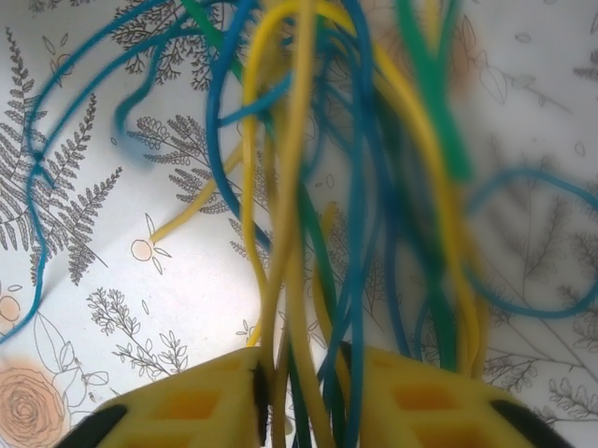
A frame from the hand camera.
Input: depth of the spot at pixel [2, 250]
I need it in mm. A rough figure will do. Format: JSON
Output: {"value_mm": 145}
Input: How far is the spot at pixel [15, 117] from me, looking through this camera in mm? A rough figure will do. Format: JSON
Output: {"value_mm": 138}
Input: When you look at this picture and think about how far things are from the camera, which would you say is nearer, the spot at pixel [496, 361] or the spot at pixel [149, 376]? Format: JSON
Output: {"value": "spot at pixel [496, 361]"}
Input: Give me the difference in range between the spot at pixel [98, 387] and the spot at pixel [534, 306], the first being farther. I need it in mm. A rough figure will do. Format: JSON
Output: {"value_mm": 32}
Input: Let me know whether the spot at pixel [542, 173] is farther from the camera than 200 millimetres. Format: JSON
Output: {"value": false}
